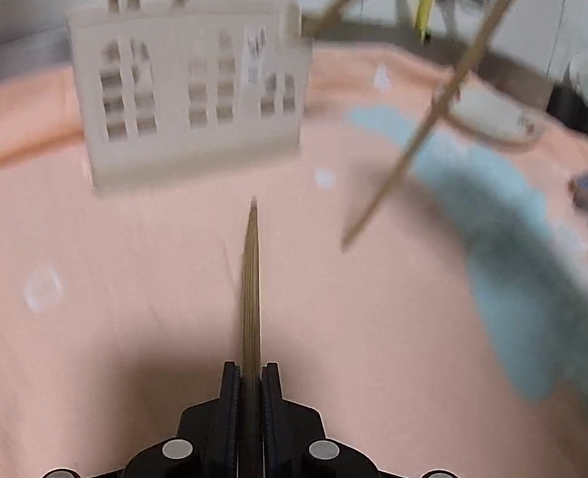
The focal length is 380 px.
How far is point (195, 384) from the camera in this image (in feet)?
0.538

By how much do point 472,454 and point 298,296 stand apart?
130mm

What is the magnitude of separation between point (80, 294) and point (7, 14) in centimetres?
32.4

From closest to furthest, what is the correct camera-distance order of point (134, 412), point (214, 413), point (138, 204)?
point (214, 413)
point (134, 412)
point (138, 204)

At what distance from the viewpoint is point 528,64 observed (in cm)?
56.9

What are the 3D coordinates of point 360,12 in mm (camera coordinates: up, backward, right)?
(334, -487, 105)

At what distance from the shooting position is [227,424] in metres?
0.084

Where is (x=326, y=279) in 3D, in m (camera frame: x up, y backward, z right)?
(-0.024, -0.230, 0.020)

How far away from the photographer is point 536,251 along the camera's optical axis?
0.967 ft

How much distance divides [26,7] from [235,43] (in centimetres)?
25.0

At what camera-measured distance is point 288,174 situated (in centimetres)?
32.3

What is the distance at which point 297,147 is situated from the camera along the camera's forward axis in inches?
13.88

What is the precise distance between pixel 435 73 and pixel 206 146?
17.78 inches

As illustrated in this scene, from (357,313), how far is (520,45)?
2.232 feet

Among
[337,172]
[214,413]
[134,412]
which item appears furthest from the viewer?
[337,172]

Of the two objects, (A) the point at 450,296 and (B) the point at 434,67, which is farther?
(B) the point at 434,67

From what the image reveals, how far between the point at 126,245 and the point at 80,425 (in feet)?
0.409

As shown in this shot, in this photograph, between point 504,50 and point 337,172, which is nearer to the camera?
point 337,172

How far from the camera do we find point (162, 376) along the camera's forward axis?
16.4cm

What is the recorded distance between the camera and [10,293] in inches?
7.26

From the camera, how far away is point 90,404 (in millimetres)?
145

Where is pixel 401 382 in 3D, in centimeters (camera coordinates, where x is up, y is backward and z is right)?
(-7.1, -18.0, 5.6)

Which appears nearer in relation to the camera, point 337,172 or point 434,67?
point 337,172
